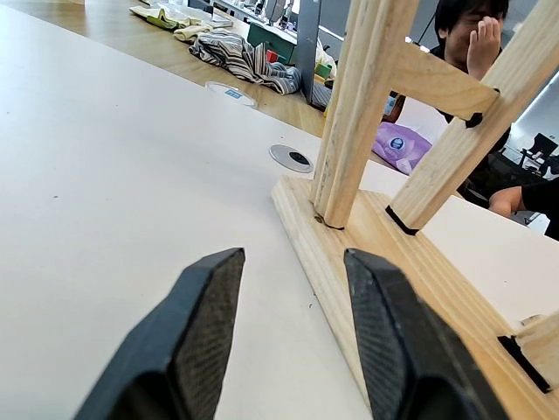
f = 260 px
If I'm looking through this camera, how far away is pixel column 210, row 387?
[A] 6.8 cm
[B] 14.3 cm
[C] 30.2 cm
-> A
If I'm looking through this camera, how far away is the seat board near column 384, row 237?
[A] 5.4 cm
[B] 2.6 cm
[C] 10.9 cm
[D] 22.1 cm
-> D
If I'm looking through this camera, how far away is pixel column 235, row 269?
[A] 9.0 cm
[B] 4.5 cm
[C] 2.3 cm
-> A
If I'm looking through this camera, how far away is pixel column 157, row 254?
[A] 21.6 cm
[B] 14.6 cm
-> B
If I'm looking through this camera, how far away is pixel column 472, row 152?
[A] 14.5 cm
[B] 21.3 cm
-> B
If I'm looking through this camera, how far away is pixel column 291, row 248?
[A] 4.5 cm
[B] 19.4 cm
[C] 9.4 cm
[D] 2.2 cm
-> B
